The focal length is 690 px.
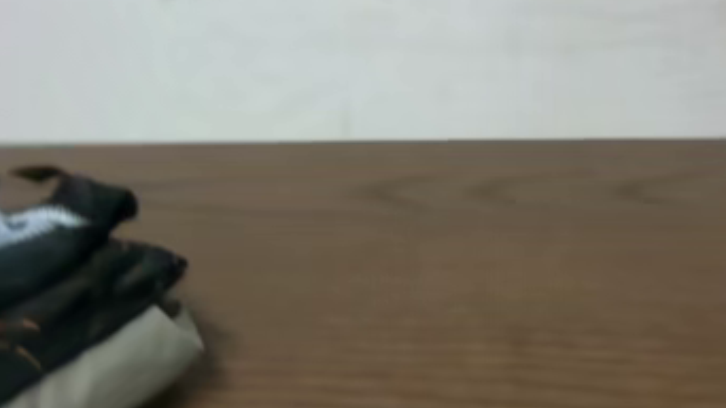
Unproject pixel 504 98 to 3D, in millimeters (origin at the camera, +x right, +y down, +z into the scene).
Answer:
(125, -91, 598)

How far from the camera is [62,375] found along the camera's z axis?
0.899ft

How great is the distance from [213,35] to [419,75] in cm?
17.3

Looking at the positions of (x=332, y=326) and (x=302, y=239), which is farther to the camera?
(x=302, y=239)

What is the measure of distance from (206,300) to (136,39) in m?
0.282

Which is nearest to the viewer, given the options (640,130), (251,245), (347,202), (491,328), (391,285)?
(491,328)

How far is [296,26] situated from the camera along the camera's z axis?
59.0cm

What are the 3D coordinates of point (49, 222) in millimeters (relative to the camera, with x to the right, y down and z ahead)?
(-129, 8, 307)

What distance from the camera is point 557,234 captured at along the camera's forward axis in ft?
1.530

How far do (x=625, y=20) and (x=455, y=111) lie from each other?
16.1 cm

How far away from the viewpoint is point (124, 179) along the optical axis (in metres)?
0.581

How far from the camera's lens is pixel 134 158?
61.9 cm

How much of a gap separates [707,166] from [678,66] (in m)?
0.092

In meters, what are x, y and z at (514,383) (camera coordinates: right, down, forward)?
(0.078, 0.091, 0.340)

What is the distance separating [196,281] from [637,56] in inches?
15.75

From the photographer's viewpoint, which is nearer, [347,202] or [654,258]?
[654,258]

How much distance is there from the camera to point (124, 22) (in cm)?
60.3

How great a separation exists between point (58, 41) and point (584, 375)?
50.7 centimetres

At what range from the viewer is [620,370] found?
34.2 centimetres

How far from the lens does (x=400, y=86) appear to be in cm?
60.2

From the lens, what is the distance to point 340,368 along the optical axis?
360mm

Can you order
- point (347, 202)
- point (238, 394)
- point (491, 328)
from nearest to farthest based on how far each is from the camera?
point (238, 394) → point (491, 328) → point (347, 202)
